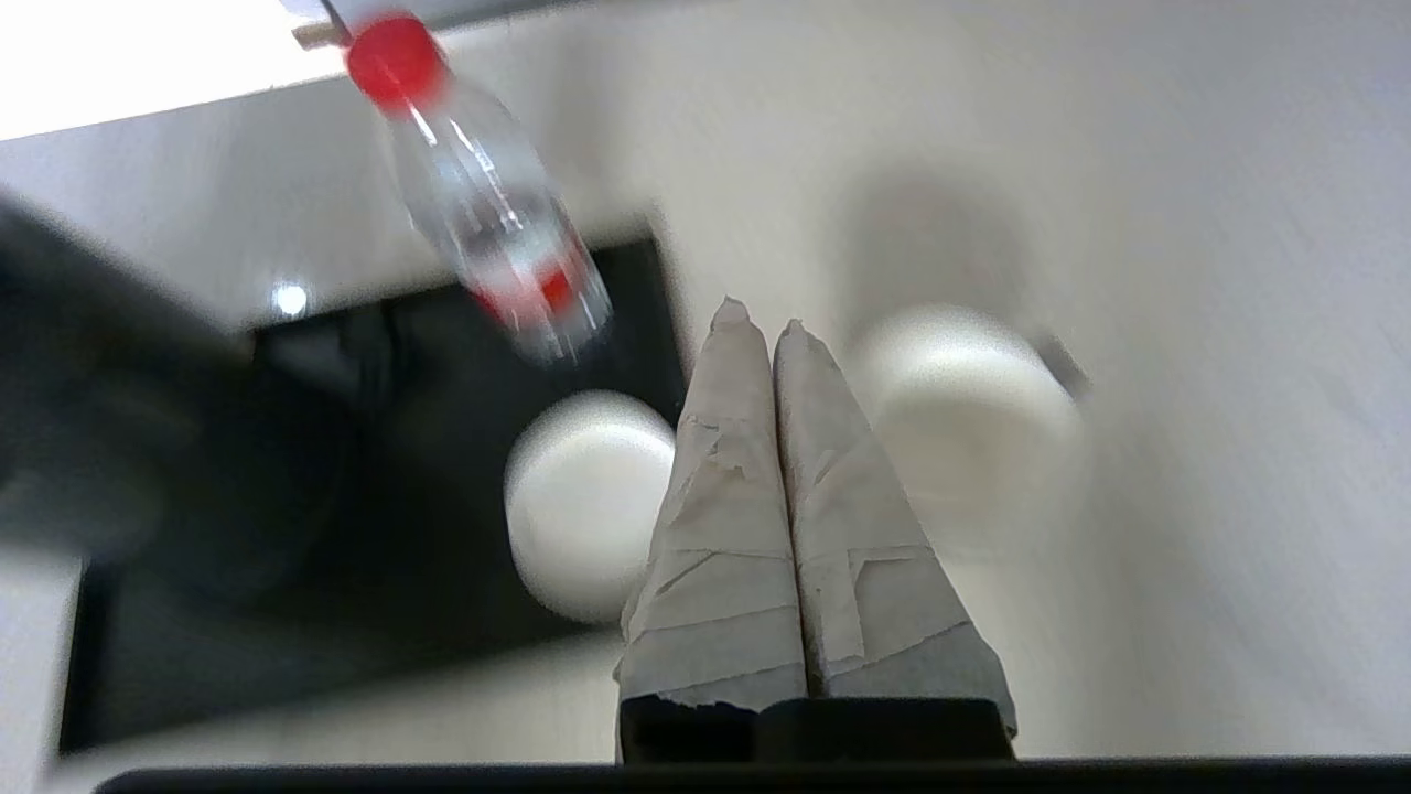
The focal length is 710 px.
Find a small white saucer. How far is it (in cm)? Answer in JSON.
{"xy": [590, 496], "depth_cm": 39.1}
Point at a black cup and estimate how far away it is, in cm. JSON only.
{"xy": [162, 427], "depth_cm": 30.3}
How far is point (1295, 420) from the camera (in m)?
0.369
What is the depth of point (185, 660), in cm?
38.2
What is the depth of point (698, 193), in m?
0.452
